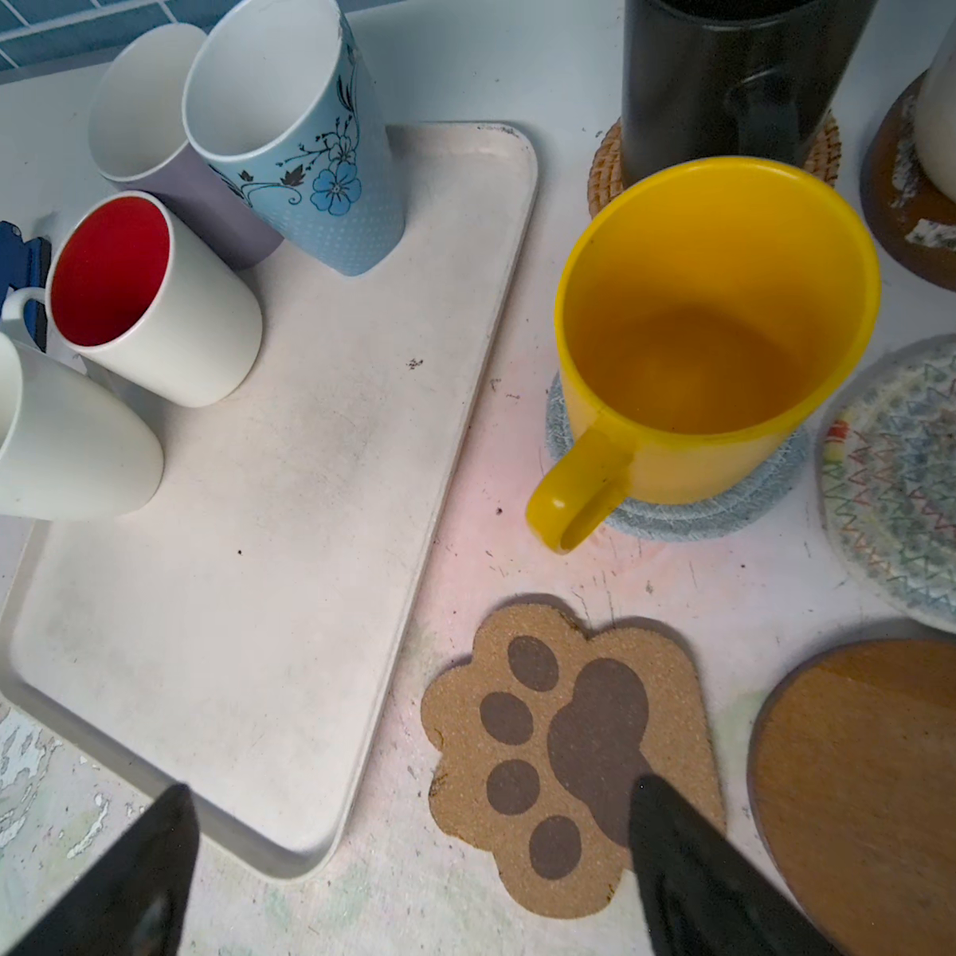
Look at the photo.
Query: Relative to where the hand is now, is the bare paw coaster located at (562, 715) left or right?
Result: right
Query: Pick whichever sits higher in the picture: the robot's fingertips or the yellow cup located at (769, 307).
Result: The yellow cup located at (769, 307).
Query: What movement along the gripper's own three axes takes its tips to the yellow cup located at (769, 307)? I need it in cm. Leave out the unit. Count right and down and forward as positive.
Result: (+12.9, -5.9, +13.4)
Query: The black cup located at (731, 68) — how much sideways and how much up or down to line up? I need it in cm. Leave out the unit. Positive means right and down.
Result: (+10.9, -12.7)
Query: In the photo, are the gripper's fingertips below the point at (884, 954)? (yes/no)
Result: No.
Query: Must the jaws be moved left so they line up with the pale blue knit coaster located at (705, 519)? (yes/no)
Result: No.
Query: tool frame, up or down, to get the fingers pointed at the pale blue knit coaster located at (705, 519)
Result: down
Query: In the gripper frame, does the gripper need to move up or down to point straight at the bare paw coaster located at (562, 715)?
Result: down
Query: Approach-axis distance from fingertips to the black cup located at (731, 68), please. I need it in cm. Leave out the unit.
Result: 15.5
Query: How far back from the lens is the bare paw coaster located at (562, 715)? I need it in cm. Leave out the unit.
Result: 23.4
